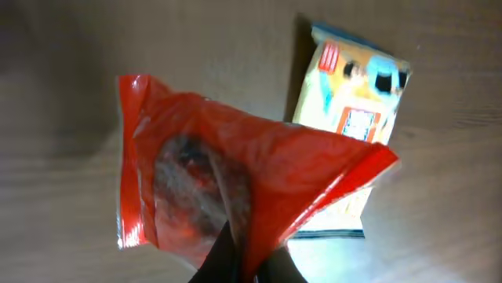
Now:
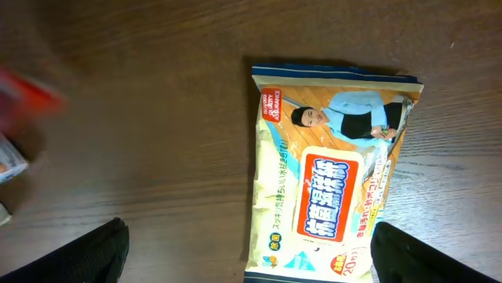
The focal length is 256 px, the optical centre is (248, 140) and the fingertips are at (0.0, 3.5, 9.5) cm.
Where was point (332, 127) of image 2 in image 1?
[370, 81]
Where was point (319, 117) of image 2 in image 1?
[363, 71]
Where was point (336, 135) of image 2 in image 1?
[371, 88]
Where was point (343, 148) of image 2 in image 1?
[374, 99]
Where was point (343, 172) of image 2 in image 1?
[370, 119]
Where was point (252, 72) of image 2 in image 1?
[313, 27]
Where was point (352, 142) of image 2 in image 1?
[380, 95]
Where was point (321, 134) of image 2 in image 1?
[362, 85]
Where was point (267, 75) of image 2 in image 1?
[326, 32]
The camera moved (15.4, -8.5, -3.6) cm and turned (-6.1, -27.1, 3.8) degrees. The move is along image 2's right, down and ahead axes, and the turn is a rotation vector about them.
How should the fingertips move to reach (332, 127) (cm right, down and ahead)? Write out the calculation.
Match in image 1: (370, 81)
Lens distortion: small
With the camera's turn undone = (370, 81) rotated by (6.1, 27.1, -3.8) degrees = (586, -4)
Parallax in x = 586 - 332 = 254 px
Pixels from centre = 586 - 248 = 338 px
Depth = (focal length * move right - pixels from centre * move ahead) / parallax = (256 * 15.4 - 338 * (-3.6)) / 254 = (3942.4 - (-1216.8)) / 254 = 5159.2 / 254 = 20.3 cm
Right of the camera = (x - centre x) * depth / focal length = (332 - 248) * 20.3 / 256 = 6.7 cm
Down from the camera = (y - centre y) * depth / focal length = (127 - 140) * 20.3 / 256 = -1.0 cm
From the fingertips = (right, down, depth) - fingertips = (6.7, -1.0, 20.3) - (0.0, 3.5, 9.5) = (6.7, -4.5, 10.8) cm
If I closed now, would that point be between the fingertips? no
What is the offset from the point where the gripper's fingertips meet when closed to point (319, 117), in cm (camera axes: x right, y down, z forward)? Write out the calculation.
Match in image 1: (363, 71)
Lens distortion: small
With the camera's turn undone = (363, 71) rotated by (6.1, 27.1, -3.8) degrees = (570, -17)
Parallax in x = 570 - 319 = 251 px
Pixels from centre = 570 - 248 = 322 px
Depth = (focal length * move right - pixels from centre * move ahead) / parallax = (256 * 15.4 - 322 * (-3.6)) / 251 = (3942.4 - (-1159.2)) / 251 = 5101.6 / 251 = 20.3 cm
Right of the camera = (x - centre x) * depth / focal length = (319 - 248) * 20.3 / 256 = 5.6 cm
Down from the camera = (y - centre y) * depth / focal length = (117 - 140) * 20.3 / 256 = -1.8 cm
From the fingertips = (right, down, depth) - fingertips = (5.6, -1.8, 20.3) - (0.0, 3.5, 9.5) = (5.6, -5.3, 10.8) cm
If I closed now, would that point be between the fingertips? no
